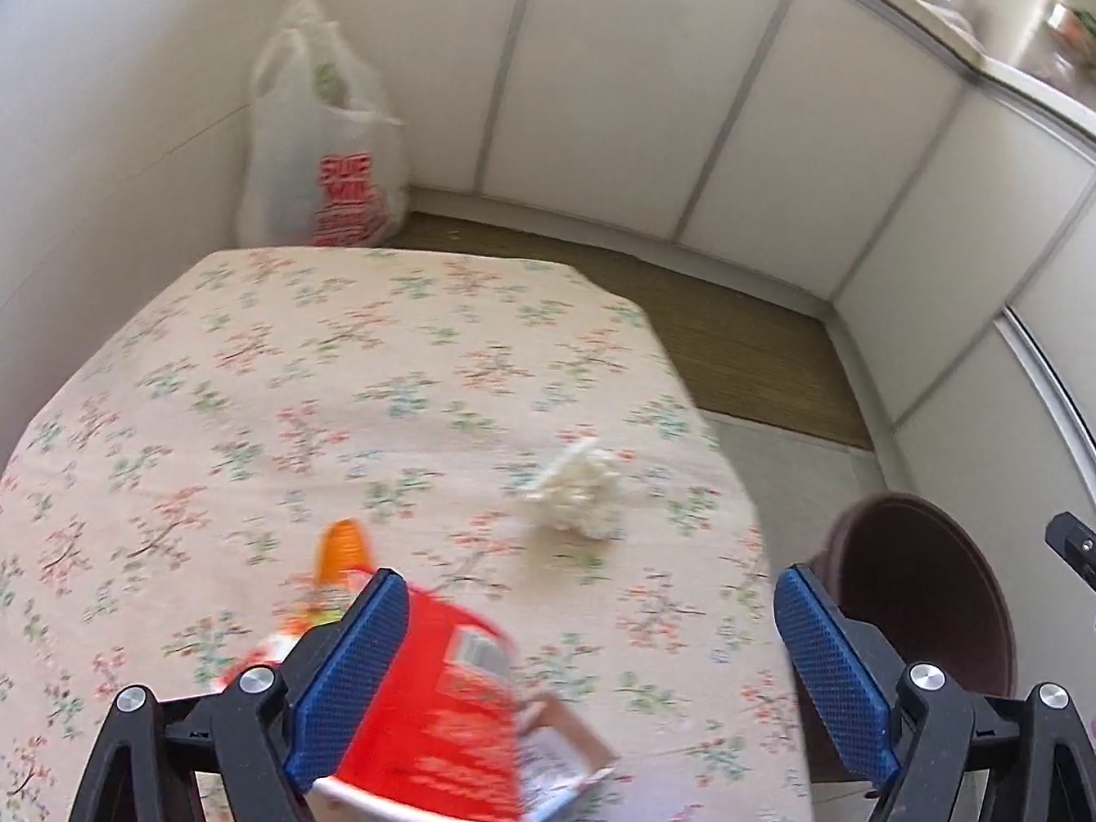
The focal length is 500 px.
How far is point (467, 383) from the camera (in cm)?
36.5
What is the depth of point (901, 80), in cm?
60.7
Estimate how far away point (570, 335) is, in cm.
42.9
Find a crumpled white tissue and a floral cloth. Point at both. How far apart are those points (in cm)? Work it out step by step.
Crumpled white tissue: at (580, 491), depth ≈ 29.2 cm
Floral cloth: at (316, 390), depth ≈ 32.1 cm
Offset in the image plane ≈ 20.2 cm
Depth offset = 32.1 - 29.2 = 2.9 cm
Total distance = √(offset in the image plane² + depth offset²) = √(20.2² + 2.9²) = 20.4 cm
